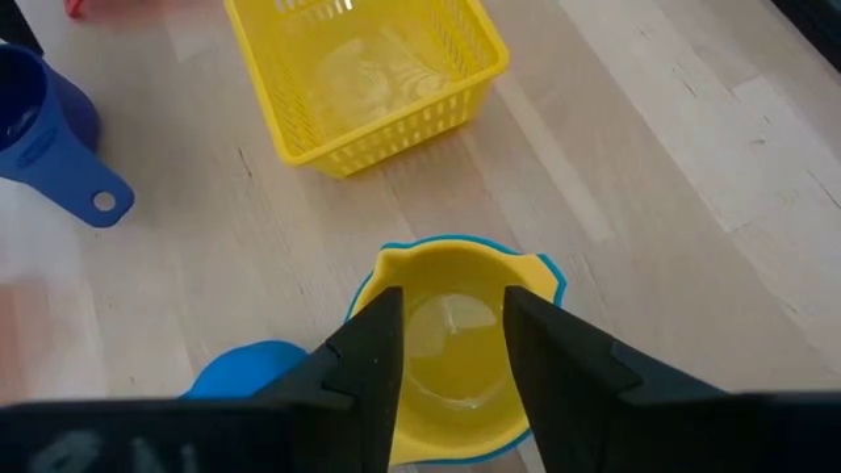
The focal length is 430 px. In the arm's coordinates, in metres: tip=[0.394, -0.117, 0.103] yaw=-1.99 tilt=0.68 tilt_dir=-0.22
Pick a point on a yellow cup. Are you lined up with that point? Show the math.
Yellow cup: pixel (447, 348)
Going straight down, the gripper lands at: (473, 339)
Offset right in the image: about -0.012 m
Offset up in the image: about -0.004 m
Image right, in the arm's axes = (cos(yaw), sin(yaw)) = (cos(-1.99), sin(-1.99)) = (-0.407, -0.913)
Image up, in the arm's axes = (-sin(yaw), cos(yaw)) = (0.913, -0.407)
Move = offset right * image right + offset up * image up = -0.012 * (-0.407, -0.913) + (-0.004) * (0.913, -0.407) = (0.001, 0.013) m
Goal = tip + move = (0.394, -0.117) + (0.001, 0.013) = (0.395, -0.104) m
Length of the move = sqrt(0.001^2 + 0.013^2) = 0.013 m
Lined up (within 0.02 m)? 0.013 < 0.02, so yes
